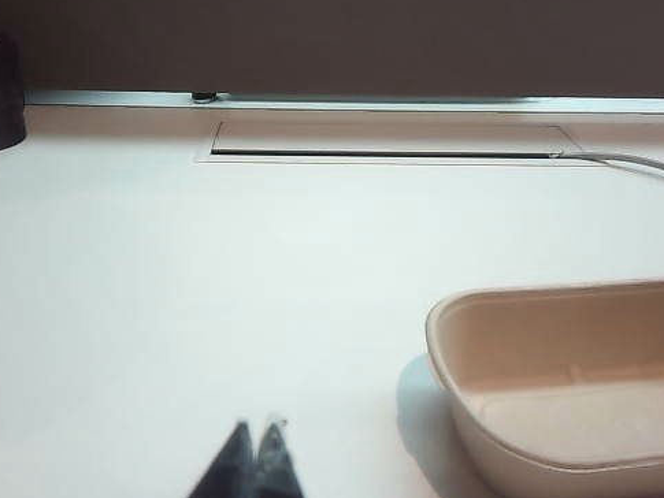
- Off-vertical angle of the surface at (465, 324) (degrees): 15
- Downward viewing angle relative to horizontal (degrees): 32
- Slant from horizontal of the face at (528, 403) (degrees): 4
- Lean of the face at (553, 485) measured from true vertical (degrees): 17
